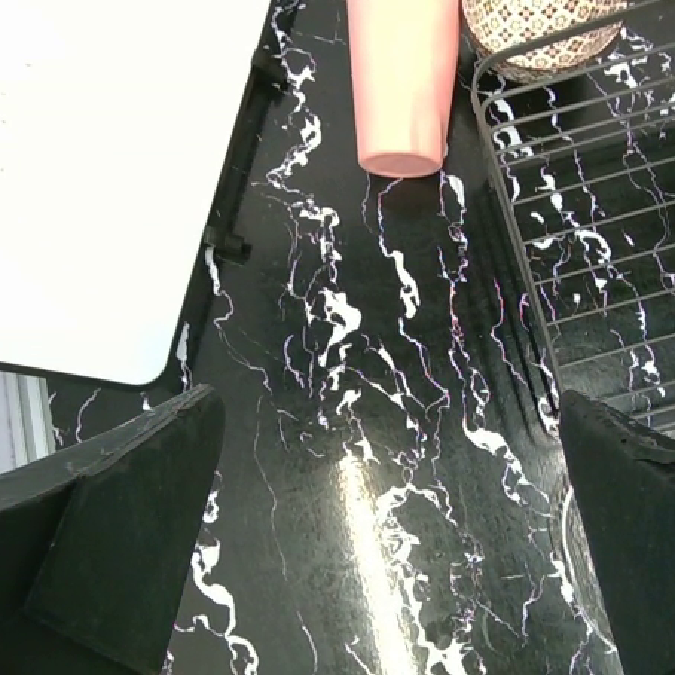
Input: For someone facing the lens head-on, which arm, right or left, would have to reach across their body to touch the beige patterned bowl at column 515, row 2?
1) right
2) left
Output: 1) right
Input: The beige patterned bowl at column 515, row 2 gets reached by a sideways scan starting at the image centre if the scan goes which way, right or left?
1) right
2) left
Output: 1) right
